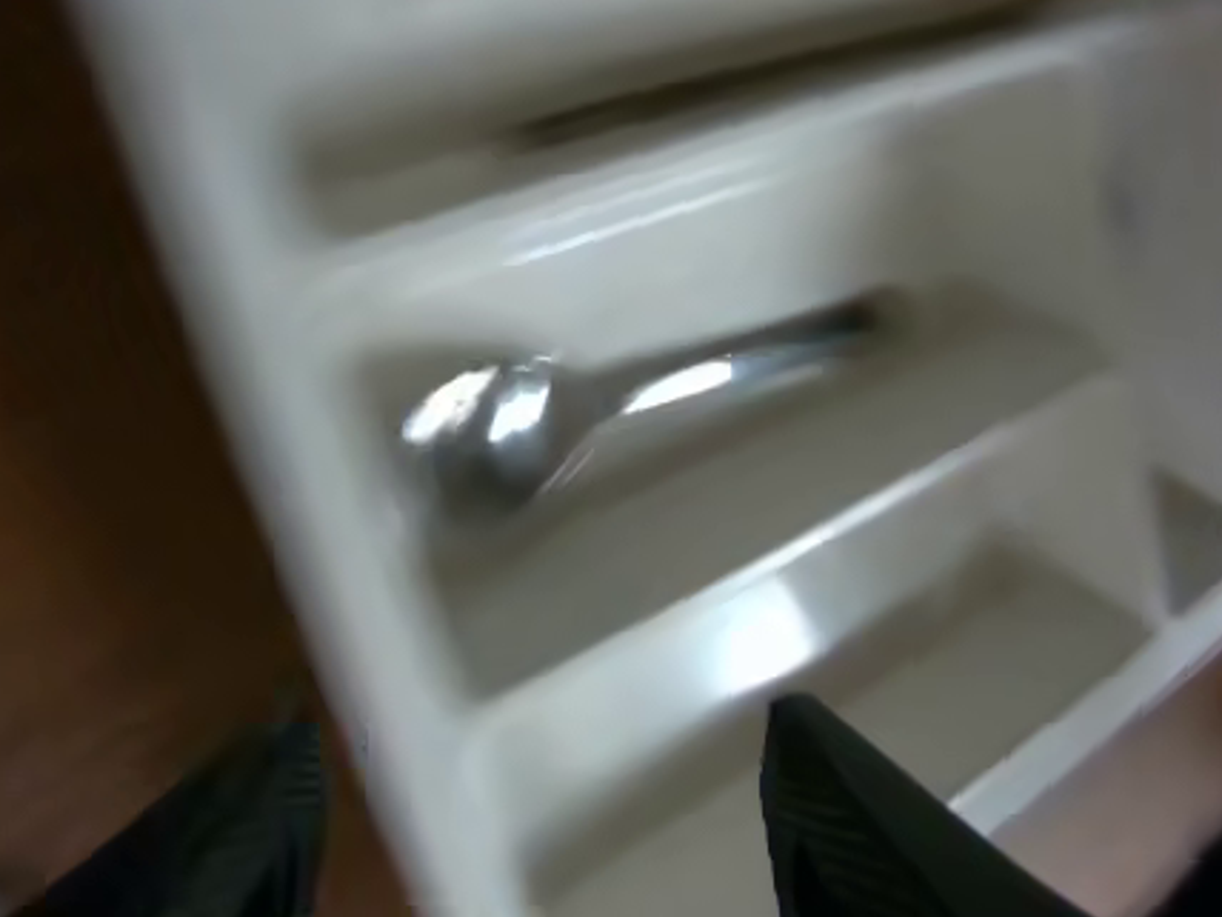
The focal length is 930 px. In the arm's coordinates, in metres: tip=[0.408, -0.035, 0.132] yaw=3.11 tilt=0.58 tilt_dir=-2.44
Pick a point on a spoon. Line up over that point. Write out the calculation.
Spoon: at (501, 429)
Going straight down, the gripper lands at: (335, 554)
Offset right in the picture ≈ 0.055 m
Offset up in the picture ≈ 0.018 m
Picture right, in the arm's axes = (cos(yaw), sin(yaw)) = (cos(3.11), sin(3.11)) = (-1.000, 0.032)
Picture up, in the arm's axes = (-sin(yaw), cos(yaw)) = (-0.032, -1.000)
Move = offset right * picture right + offset up * picture up = 0.055 * (-1.000, 0.032) + 0.018 * (-0.032, -1.000) = (-0.056, -0.016) m
Goal = tip + move = (0.408, -0.035) + (-0.056, -0.016) = (0.352, -0.051) m
Length of the move = sqrt((-0.056)^2 + (-0.016)^2) = 0.058 m
Lined up before moving (within 0.02 m)? 0.058 >= 0.02, so no
